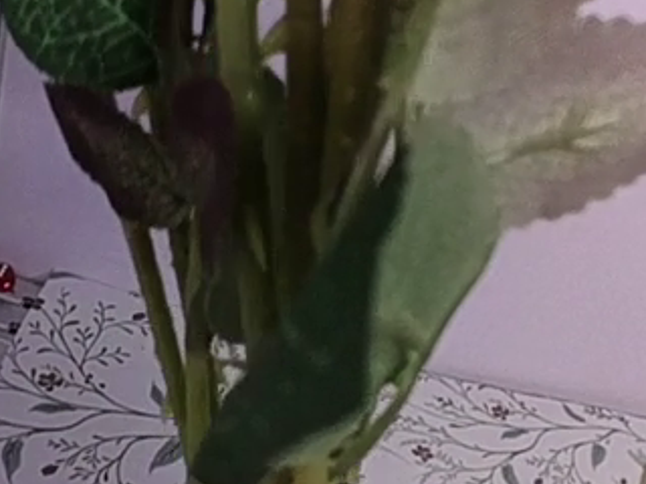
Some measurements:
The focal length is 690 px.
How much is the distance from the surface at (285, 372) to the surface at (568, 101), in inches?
Roughly 1.5 inches in a straight line.

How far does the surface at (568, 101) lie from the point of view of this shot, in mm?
The camera is 65 millimeters from the surface at (568, 101).

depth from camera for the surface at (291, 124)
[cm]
Its depth is about 6.8 centimeters.

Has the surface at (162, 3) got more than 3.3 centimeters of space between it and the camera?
yes

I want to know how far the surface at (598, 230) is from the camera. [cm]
Roughly 48.4 centimeters.

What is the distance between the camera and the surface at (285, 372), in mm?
Around 65 millimeters.

